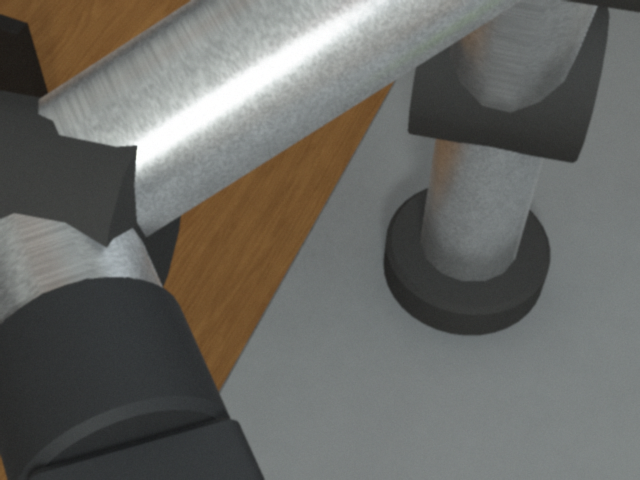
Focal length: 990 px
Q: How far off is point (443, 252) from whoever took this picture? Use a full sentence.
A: Relative to the camera, point (443, 252) sits at a depth of 66.5cm.
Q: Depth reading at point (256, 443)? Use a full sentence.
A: In this image, the depth of point (256, 443) is roughly 64.3cm.
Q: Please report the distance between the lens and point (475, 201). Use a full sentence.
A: In this image, the depth of point (475, 201) is roughly 61.1cm.
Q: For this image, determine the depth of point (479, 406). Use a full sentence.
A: From the look of it, point (479, 406) is 66.0cm from the camera.
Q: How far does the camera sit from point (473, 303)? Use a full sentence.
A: Point (473, 303) appears at a camera distance of 66.8cm.
